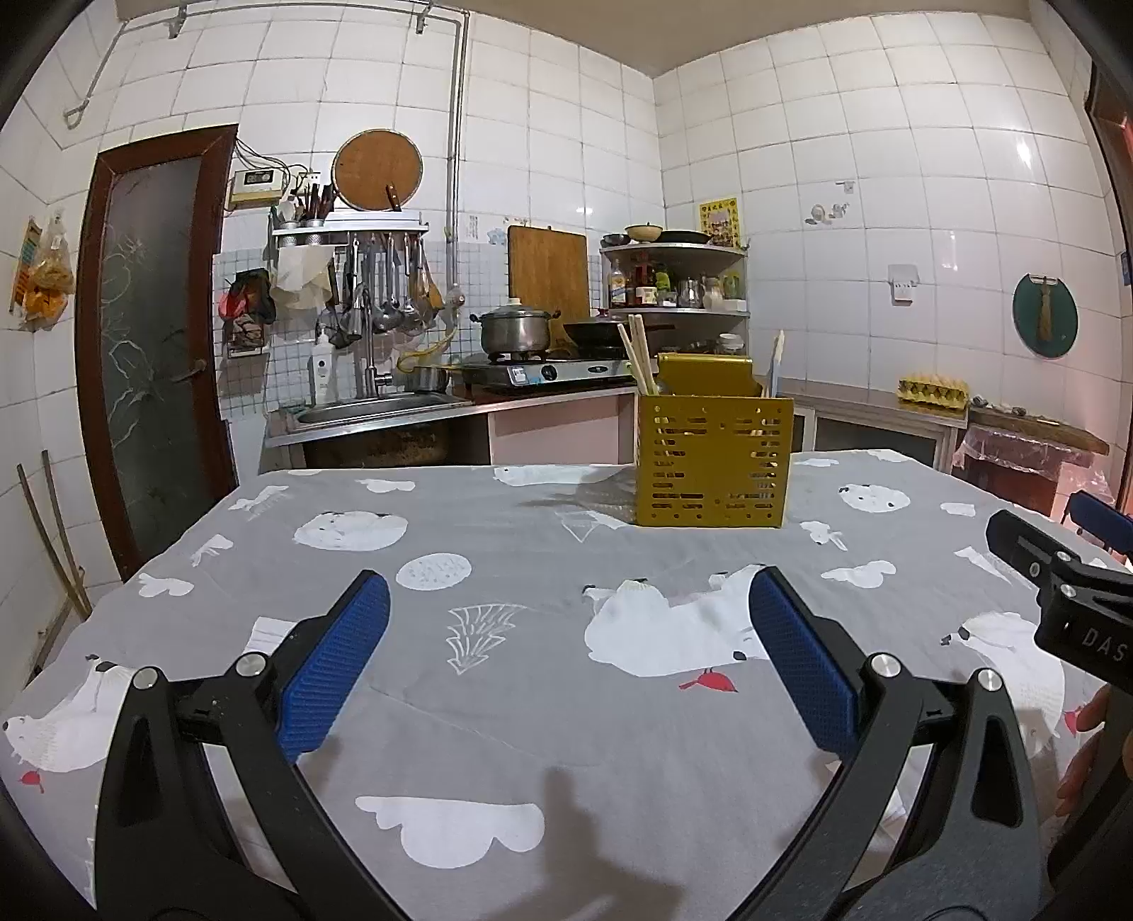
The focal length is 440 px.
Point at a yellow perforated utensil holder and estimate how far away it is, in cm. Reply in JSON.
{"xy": [714, 458], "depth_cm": 39.8}
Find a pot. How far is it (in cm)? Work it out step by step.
Position in the image: (513, 327)
Opposite edges: (514, 303), (517, 352)
Apparent span = √((517 − 514)² + (352 − 303)²) = 49 px
True span ≈ 16.7 cm
Distance = focal length × true span / apparent span = 440 × 16.7 / 49 = 150.0 cm
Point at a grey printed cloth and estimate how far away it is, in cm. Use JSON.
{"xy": [568, 727], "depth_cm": 18.5}
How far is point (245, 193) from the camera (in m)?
1.020
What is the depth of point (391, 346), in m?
1.498
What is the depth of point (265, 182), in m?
1.052
